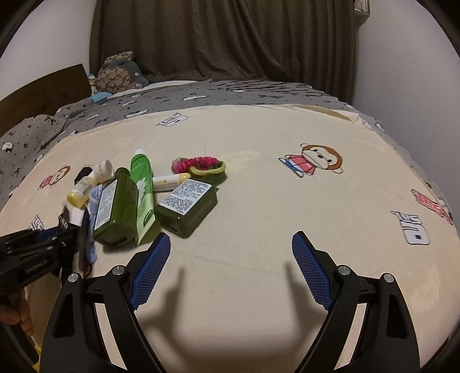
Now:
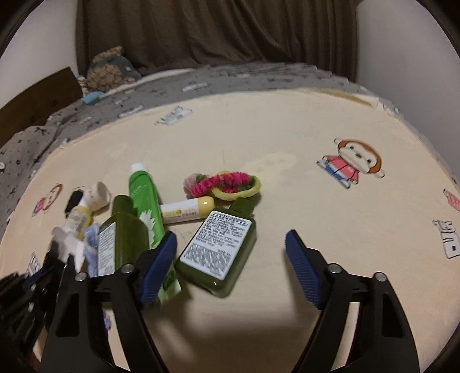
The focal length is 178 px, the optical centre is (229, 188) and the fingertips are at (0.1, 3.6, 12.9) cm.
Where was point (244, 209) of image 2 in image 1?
[209, 180]
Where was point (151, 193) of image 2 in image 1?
[147, 169]
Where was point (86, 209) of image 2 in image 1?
[94, 180]
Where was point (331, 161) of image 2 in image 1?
[293, 158]
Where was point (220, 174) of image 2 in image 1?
[197, 157]
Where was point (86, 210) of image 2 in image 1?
[93, 181]
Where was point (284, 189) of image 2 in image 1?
[245, 173]
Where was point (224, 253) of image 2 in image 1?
[188, 201]
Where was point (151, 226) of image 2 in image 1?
[143, 186]
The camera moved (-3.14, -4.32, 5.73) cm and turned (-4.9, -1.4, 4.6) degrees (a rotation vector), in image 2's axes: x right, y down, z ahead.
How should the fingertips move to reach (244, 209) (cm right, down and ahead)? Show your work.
In image 1: (209, 180)
Lens distortion: small
Corrected for the turn = (209, 180) rotated by (4.9, 1.4, -4.6) degrees = (212, 166)
Parallax in y = 166 - 209 = -43 px
Pixels from centre = 166 - 188 = -22 px
Depth = (focal length * move down - pixels from centre * move ahead) / parallax = (178 * (-4.32) - (-22) * 5.73) / (-43) = (-768.96 - (-126.06)) / (-43) = -642.9 / (-43) = 15.0 cm
Right of the camera = (x - centre x) * depth / focal length = (244 - 229) * 15.0 / 178 = 1.3 cm
Down from the camera = (y - centre y) * depth / focal length = (209 - 188) * 15.0 / 178 = 1.8 cm
Offset = (right, down, depth) - fingertips = (1.3, 1.8, 15.0) - (0.1, 3.6, 12.9) = (1.2, -1.8, 2.1) cm
Between the fingers? no
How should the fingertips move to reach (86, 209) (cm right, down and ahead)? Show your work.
In image 1: (94, 180)
Lens distortion: too large to triangulate
Depth ~ 16.8 cm
Right of the camera ~ -17.9 cm
Down from the camera ~ 2.7 cm
Offset = (right, down, depth) - fingertips = (-17.9, 2.7, 16.8) - (0.1, 3.6, 12.9) = (-18.0, -0.9, 3.9) cm
Between the fingers? no
